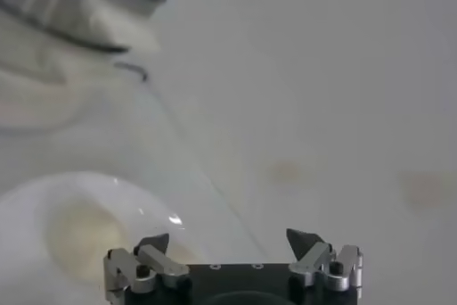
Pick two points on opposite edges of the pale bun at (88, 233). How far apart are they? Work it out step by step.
True span ~ 8.6 cm
Opposite edges: (64, 269), (105, 210)
Apparent span = sqrt((105 - 64)**2 + (269 - 210)**2) = 72 px
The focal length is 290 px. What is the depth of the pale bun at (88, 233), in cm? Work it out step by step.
Distance = focal length * true span / apparent span = 290 * 8.6 / 72 = 34.6 cm
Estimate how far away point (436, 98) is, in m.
0.48
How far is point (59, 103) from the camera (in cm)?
34.9
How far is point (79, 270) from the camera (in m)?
0.31
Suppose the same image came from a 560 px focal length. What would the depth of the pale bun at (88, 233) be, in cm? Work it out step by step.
Distance = focal length * true span / apparent span = 560 * 8.6 / 72 = 66.9 cm
